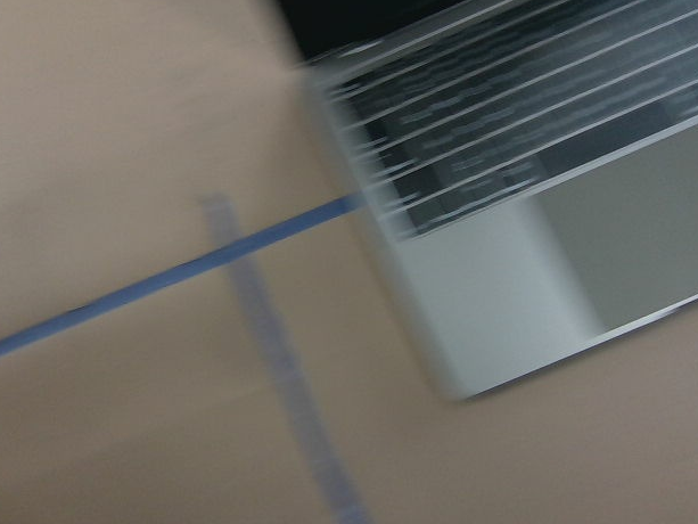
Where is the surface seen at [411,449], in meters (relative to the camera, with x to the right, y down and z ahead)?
(0.034, 0.103, 0.290)

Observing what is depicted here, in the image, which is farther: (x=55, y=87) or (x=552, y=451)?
(x=55, y=87)

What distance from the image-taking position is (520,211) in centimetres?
29.6

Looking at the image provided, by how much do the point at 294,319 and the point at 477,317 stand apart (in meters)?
0.102

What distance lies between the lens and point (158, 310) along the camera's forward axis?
30.6 centimetres

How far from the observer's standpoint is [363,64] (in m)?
0.308

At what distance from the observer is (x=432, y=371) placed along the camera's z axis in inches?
11.55

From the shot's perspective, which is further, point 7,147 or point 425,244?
point 7,147

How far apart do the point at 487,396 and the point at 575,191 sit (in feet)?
0.407

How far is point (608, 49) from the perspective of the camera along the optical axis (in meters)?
0.299

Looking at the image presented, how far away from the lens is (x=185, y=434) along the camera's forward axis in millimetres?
298

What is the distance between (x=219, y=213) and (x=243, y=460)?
0.141 meters

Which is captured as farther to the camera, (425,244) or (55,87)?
(55,87)

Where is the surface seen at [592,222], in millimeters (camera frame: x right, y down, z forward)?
(135, -22, 295)

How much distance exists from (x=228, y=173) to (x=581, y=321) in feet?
0.711

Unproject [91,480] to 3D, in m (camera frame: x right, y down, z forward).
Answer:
(-0.145, 0.123, 0.298)

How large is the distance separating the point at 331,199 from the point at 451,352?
10.9 cm

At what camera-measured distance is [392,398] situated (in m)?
0.293

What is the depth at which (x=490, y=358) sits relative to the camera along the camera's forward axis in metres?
0.290

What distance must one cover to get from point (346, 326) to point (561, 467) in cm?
13.9

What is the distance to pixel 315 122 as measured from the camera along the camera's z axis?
0.309 m
